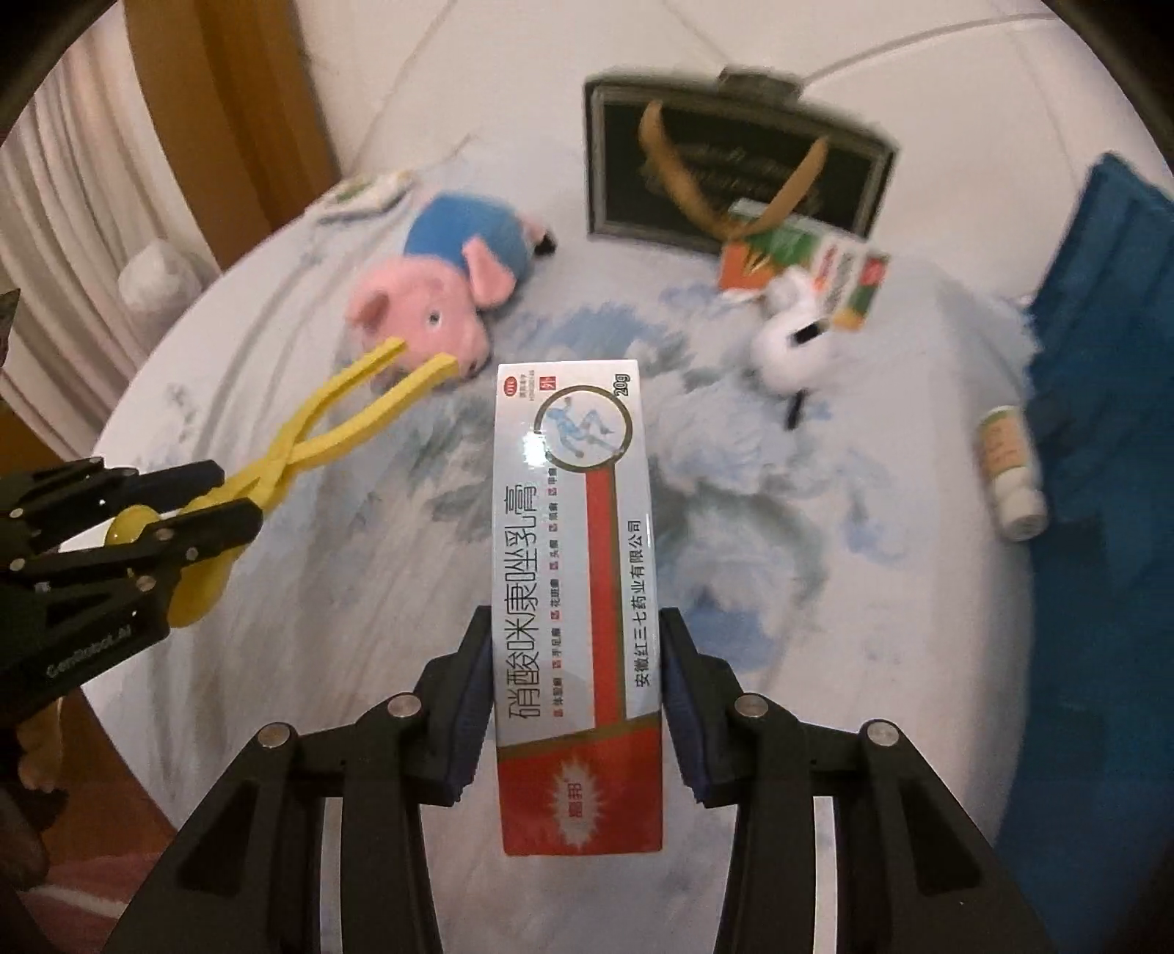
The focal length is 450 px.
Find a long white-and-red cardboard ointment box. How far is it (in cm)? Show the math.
Location: (577, 587)
Edge pixels: (491, 611), (656, 606)
Size in the image = √((656 − 491)² + (611 − 606)²) = 165 px
Actual size ≈ 4.0 cm
Depth = focal length × actual size ÷ size in the image = 450 × 4.0 ÷ 165 = 10.9 cm
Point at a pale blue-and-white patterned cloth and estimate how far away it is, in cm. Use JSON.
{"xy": [366, 587], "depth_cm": 23.3}
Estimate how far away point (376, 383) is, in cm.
30.3
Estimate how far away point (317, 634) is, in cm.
21.9
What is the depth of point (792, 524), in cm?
24.1
